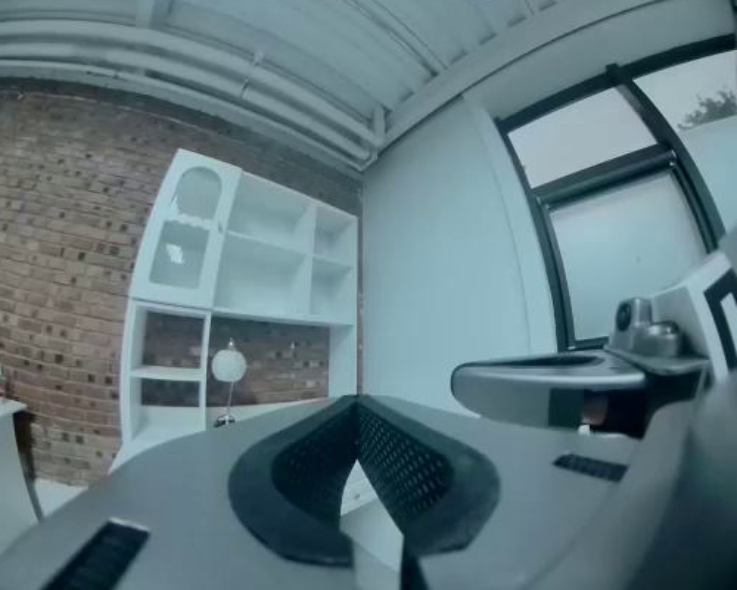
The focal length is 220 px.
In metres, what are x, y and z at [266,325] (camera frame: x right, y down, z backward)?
(-0.553, 0.168, -1.132)

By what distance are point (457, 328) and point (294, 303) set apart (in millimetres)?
830

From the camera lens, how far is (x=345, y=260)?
4.202 feet

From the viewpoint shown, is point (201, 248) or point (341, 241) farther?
point (341, 241)

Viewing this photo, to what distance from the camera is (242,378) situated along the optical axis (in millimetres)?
999

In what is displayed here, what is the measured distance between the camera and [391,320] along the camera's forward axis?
142.0 centimetres

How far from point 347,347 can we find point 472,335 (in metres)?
0.64

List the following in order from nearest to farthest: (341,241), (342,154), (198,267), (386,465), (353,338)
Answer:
(386,465) → (198,267) → (353,338) → (341,241) → (342,154)

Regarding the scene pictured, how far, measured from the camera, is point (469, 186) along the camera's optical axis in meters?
1.13

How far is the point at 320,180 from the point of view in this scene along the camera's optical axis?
1.57 metres

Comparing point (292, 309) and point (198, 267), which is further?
point (292, 309)

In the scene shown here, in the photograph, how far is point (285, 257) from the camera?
1060 millimetres

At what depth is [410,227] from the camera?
4.644 ft

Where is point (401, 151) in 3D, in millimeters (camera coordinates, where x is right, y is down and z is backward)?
(277, -1128, -1564)

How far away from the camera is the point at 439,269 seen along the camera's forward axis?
3.995 ft

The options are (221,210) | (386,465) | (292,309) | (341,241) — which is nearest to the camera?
(386,465)

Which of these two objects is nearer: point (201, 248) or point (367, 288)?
point (201, 248)

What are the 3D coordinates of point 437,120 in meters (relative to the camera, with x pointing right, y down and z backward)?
(0.523, -1.264, -1.343)

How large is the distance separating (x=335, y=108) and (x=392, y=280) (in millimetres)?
1175

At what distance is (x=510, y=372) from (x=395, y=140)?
203.1 centimetres

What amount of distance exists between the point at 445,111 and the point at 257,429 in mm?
1928

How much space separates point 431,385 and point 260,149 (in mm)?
1828

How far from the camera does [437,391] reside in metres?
1.12
